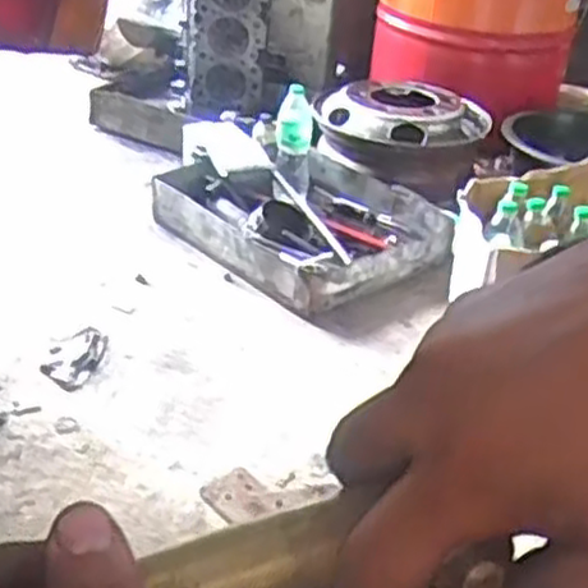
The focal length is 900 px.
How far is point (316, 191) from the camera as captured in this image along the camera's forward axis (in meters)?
1.85

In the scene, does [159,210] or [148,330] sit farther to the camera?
[159,210]

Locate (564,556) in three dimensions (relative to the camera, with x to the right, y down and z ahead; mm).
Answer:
(72, 70, 246)

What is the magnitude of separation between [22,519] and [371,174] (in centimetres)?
96.9

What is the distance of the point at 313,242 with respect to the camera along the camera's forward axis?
1661 mm

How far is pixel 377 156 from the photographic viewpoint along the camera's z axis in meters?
1.79

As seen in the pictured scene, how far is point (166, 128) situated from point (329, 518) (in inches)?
72.28

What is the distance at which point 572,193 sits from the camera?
1488 millimetres

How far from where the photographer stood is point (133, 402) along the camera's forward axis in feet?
4.41

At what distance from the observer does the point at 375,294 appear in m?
1.59

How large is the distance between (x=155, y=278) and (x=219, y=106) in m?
0.63

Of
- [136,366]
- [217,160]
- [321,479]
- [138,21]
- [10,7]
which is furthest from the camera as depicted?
[138,21]

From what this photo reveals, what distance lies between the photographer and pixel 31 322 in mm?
1458

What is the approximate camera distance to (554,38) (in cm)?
222.2

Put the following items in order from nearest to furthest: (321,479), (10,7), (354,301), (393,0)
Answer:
(10,7), (321,479), (354,301), (393,0)

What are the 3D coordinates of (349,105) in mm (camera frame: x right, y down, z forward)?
(113, -382, 1807)

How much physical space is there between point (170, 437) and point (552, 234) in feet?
2.17

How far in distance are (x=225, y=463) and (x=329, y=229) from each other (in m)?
0.59

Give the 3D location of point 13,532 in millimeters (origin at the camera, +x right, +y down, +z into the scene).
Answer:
(-346, 292, 1142)

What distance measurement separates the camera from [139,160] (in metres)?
2.02

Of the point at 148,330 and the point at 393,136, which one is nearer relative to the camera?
the point at 148,330

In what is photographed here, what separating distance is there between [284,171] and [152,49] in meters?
0.73

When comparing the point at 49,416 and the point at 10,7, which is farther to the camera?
the point at 49,416
